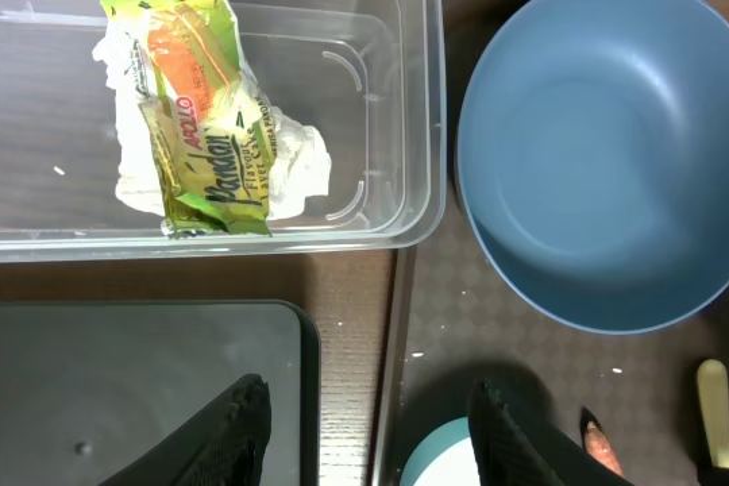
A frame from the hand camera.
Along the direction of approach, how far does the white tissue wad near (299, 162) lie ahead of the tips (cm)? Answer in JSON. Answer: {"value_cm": 15.8}
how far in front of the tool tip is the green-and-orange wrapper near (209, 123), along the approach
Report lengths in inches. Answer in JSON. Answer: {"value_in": 5.5}
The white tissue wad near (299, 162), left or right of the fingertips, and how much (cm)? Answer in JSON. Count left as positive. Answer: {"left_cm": 3.6}
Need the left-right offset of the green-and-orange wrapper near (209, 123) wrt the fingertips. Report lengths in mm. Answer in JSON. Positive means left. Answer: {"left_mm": 74}
